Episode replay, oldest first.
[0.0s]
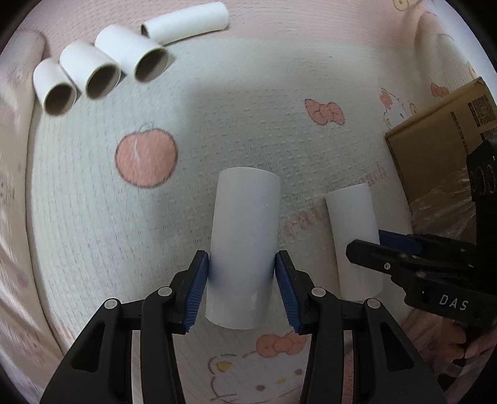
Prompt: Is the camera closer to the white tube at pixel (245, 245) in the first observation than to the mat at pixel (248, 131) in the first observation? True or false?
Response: True

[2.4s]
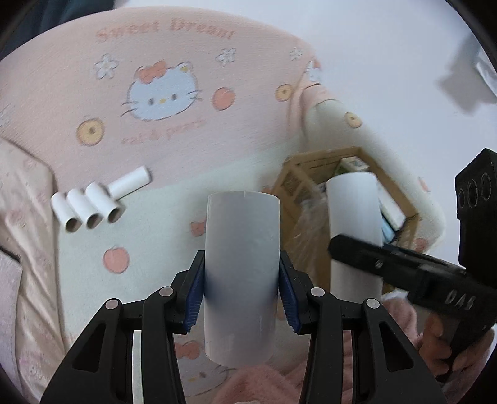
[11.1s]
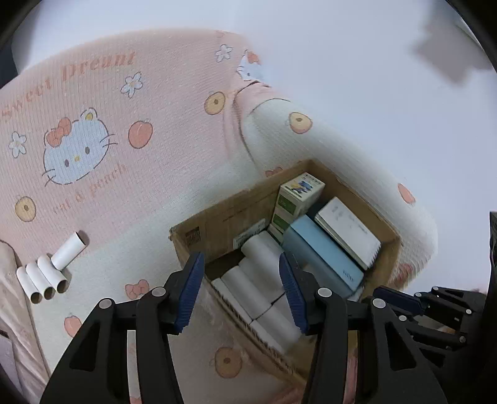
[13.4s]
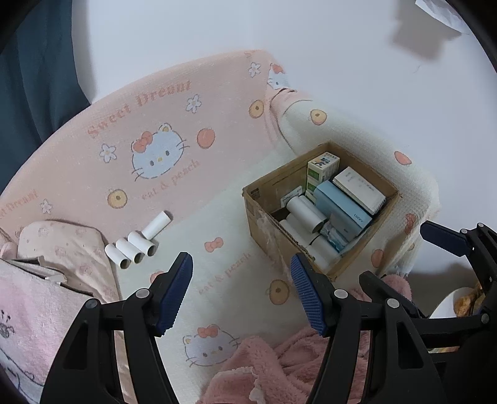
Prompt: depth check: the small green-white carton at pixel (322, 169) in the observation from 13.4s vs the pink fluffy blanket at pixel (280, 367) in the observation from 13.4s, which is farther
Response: The small green-white carton

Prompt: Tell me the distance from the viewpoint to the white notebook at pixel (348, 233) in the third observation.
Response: About 30.4cm

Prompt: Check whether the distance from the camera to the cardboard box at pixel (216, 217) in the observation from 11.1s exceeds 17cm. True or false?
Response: True

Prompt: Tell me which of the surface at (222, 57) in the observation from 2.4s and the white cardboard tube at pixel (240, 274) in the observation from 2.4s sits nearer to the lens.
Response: The white cardboard tube at pixel (240, 274) in the observation from 2.4s

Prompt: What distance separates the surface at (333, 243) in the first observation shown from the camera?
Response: About 17.0cm

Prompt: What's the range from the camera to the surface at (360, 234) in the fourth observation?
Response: About 38.5cm

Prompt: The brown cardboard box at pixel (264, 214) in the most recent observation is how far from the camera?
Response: About 35.6cm

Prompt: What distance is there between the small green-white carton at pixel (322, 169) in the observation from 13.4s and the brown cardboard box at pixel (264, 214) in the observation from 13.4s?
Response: About 21.0cm

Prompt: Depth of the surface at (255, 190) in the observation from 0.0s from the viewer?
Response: About 10.8cm

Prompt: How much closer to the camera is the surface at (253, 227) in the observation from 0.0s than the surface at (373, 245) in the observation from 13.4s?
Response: 36.4cm

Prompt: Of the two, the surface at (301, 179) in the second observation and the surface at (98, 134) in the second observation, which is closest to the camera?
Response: The surface at (301, 179) in the second observation

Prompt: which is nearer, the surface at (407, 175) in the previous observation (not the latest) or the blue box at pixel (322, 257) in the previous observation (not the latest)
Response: The blue box at pixel (322, 257) in the previous observation (not the latest)

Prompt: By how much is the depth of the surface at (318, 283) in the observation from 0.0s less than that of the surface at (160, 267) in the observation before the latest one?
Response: 20.3cm

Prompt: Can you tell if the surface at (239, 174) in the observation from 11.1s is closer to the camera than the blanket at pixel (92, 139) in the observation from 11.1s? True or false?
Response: False

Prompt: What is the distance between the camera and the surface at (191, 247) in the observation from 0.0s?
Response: About 14.1cm

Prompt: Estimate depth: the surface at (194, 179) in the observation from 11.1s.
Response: About 50.2cm

